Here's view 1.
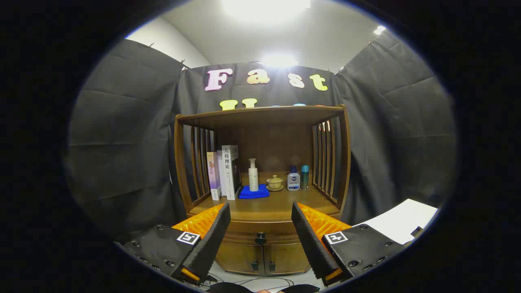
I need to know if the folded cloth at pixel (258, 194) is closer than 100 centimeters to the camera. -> Yes.
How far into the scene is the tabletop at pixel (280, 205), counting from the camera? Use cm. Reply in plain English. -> It's 48.5 centimeters away.
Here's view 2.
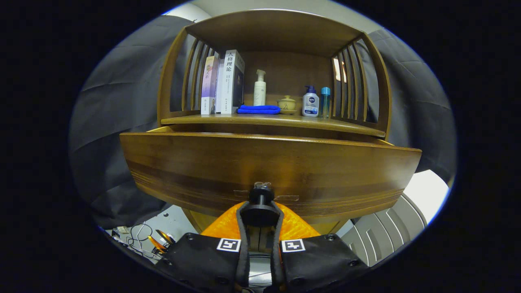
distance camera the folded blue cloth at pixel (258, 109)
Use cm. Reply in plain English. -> That's 41.2 centimeters.
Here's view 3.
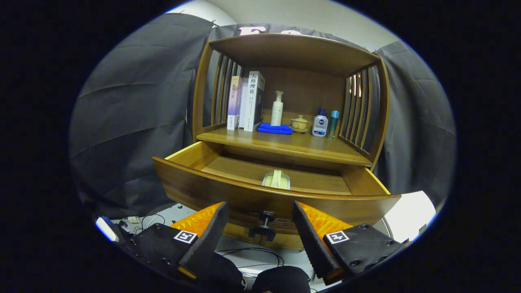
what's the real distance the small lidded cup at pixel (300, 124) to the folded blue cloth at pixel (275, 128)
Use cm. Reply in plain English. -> Around 11.6 centimeters, point to point.
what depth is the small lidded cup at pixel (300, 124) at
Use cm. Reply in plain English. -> The depth is 53.0 centimeters.
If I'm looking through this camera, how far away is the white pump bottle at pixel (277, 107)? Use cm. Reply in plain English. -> It's roughly 51.9 centimeters from the lens.
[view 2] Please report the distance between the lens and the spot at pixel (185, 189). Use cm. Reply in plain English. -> About 16.5 centimeters.
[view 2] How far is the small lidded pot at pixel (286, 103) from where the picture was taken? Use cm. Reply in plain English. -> 45.5 centimeters from the camera.
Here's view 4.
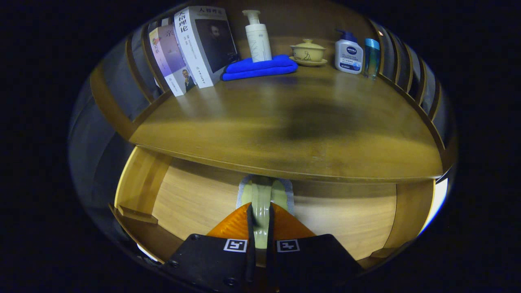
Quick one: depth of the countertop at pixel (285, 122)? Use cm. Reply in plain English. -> The countertop at pixel (285, 122) sits about 12.6 centimeters away.
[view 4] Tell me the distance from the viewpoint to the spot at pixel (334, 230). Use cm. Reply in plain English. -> It's about 14.4 centimeters away.
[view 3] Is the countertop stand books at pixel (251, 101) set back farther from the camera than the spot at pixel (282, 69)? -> No.
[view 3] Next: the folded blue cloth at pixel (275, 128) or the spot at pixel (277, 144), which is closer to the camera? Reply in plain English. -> The nearer one is the spot at pixel (277, 144).
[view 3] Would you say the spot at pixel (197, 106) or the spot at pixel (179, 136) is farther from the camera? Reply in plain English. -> The spot at pixel (179, 136), it's more distant.
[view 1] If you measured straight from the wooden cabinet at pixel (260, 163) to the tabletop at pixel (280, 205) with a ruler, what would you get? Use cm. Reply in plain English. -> They're about 30.7 centimeters apart.
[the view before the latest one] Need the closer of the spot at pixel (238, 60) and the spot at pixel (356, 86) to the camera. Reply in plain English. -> It's the spot at pixel (356, 86).
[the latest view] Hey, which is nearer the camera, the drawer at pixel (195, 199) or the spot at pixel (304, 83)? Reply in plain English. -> Closer: the spot at pixel (304, 83)
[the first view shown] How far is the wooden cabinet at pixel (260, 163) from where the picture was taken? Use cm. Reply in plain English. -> About 72.5 centimeters from the camera.
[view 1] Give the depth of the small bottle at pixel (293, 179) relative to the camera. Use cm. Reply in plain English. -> It's 62.7 centimeters away.
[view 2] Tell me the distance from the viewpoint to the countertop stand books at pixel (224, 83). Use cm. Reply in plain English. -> Close to 35.6 centimeters.
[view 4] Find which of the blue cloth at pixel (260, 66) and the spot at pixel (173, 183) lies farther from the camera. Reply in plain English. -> The spot at pixel (173, 183), by depth.
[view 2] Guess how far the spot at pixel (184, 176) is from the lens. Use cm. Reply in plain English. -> Approximately 15.8 centimeters.
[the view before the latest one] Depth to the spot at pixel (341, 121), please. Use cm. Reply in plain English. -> About 54.6 centimeters from the camera.
